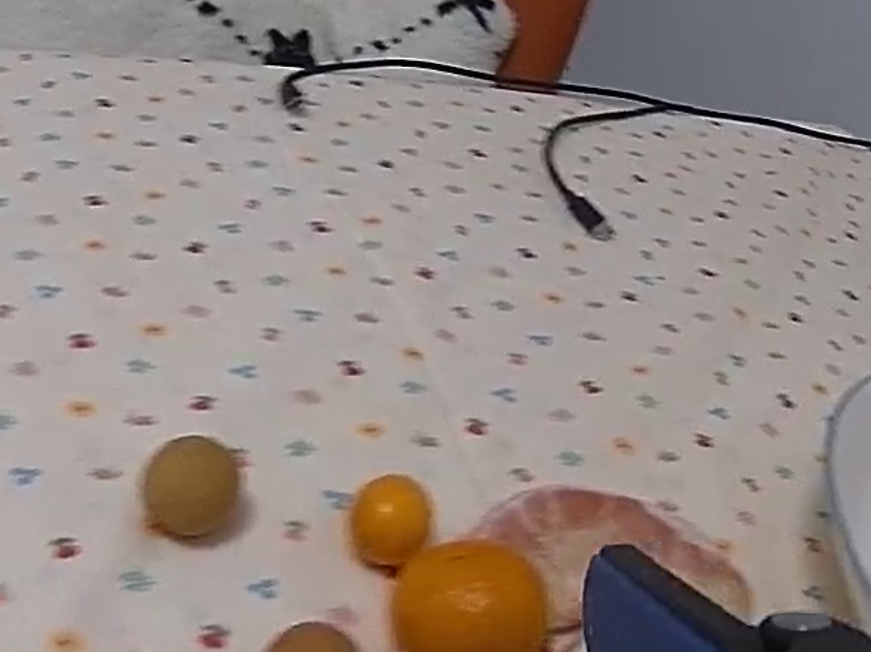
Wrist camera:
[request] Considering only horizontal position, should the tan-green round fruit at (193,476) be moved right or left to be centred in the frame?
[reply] right
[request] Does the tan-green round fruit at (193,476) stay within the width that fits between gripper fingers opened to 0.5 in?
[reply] nope
